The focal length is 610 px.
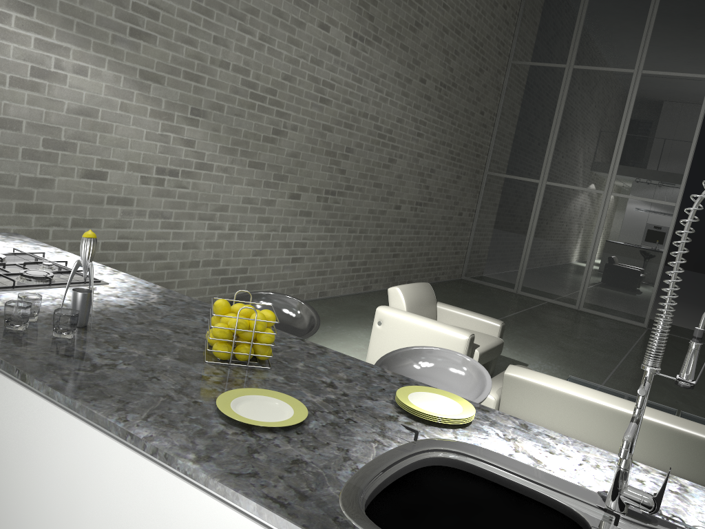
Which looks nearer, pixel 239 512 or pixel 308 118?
pixel 239 512

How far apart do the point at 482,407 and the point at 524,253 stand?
31.0ft

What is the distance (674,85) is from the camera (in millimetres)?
9545

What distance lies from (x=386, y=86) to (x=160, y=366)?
21.3ft

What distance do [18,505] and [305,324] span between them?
5.09 feet

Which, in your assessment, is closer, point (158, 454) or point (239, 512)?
point (239, 512)

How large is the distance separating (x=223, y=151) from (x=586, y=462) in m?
4.55

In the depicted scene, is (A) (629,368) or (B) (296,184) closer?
(B) (296,184)

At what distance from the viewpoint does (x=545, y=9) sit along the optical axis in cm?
1050

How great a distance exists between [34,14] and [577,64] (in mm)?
8855

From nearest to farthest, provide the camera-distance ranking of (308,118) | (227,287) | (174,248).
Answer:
(174,248)
(227,287)
(308,118)

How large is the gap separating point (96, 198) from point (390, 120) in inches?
171

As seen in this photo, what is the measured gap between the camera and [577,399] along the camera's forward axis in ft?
10.2

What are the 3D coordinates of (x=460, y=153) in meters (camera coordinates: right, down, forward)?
(1.77, -1.82, 10.01)

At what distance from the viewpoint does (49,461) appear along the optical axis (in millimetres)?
1376

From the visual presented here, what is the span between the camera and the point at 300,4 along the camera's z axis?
5844mm

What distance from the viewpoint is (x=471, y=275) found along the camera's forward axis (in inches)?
446

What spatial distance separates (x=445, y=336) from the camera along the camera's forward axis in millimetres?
4715

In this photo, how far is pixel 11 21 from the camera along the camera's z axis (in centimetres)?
368

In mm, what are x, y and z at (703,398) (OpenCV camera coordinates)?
(3565, 1358, 6192)

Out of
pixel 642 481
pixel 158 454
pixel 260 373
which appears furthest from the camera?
pixel 260 373

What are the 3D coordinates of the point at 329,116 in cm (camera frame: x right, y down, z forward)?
(-25, -162, 668)

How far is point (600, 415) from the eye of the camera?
121 inches
